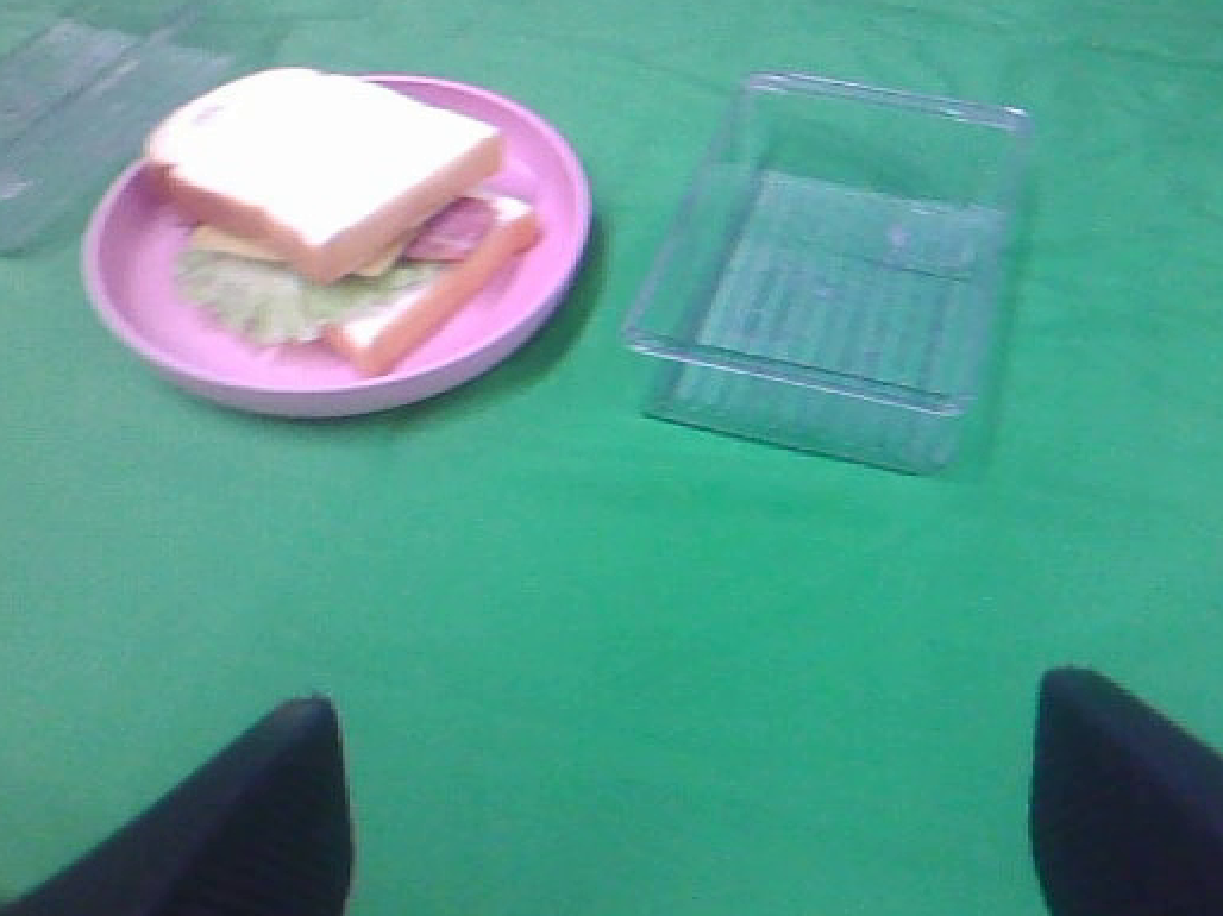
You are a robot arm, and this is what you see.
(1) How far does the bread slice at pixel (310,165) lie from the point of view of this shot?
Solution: 19.4 inches
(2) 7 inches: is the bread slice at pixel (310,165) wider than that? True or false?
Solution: false
